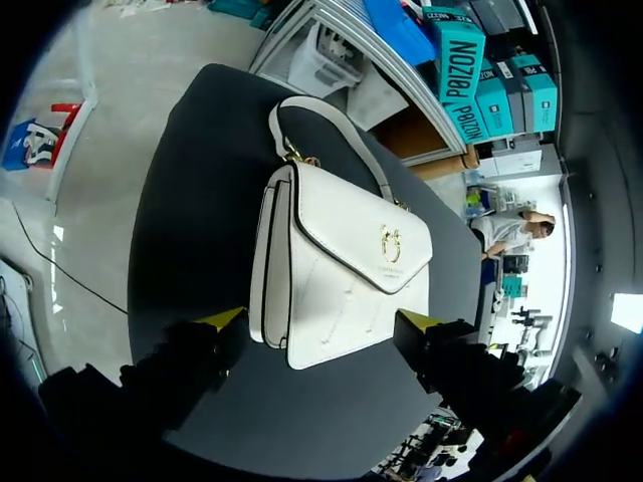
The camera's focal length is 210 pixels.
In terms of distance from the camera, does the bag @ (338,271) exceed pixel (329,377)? No.
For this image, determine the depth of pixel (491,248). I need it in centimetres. Maybe 151.1 cm.
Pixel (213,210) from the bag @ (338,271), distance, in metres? Straight line: 0.101 m.
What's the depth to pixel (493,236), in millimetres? It's 1483 mm away.
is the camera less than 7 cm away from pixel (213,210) No.
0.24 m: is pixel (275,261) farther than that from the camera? No.
